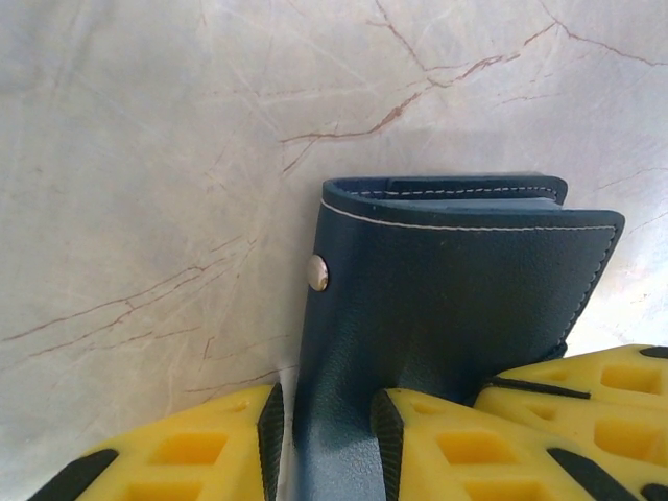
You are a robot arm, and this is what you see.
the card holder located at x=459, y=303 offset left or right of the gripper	2.6cm right
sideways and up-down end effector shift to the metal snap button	0.3cm left and 3.4cm up
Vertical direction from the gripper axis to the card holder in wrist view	up
